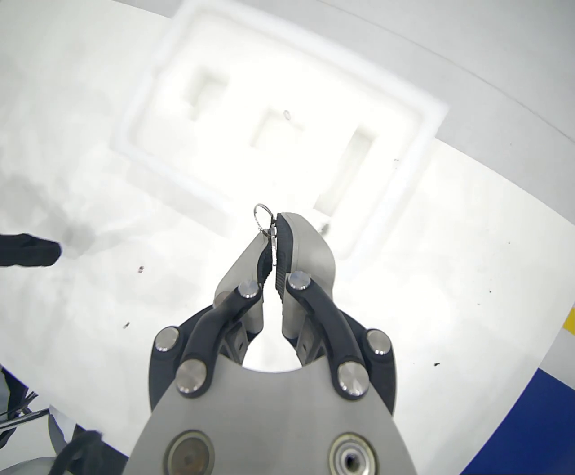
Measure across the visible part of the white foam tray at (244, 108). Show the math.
Real span ≈ 30.2 cm
Opposite edges: (147, 69), (402, 199)
Span in pixels = sqrt((402 - 147)^2 + (199 - 69)^2) = 286 px
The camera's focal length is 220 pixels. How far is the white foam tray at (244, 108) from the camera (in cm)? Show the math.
Distance = focal length * real span / span in pixels = 220 * 30.2 / 286 = 23.2 cm
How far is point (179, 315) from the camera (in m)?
0.27
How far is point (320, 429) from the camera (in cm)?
4.9
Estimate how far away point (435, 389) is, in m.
0.26
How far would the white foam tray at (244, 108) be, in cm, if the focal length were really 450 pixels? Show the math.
Distance = focal length * real span / span in pixels = 450 * 30.2 / 286 = 47.5 cm
